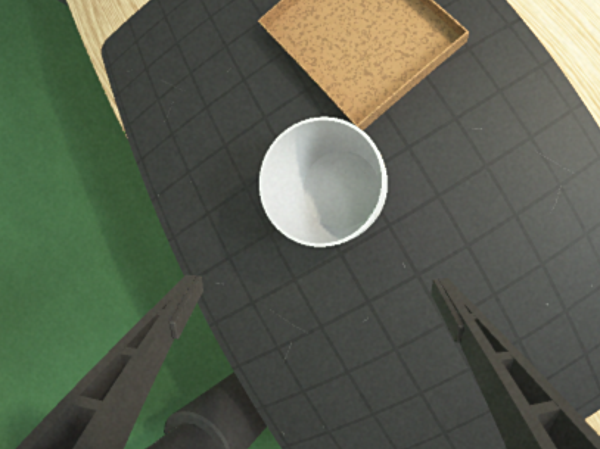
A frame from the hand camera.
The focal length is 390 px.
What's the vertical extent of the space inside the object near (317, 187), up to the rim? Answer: 71 mm.
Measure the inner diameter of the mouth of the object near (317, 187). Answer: 91 mm.
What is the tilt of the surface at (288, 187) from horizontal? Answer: 79 deg.
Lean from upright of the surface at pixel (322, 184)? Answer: 90 deg.
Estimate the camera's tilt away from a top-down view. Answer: 18 deg.
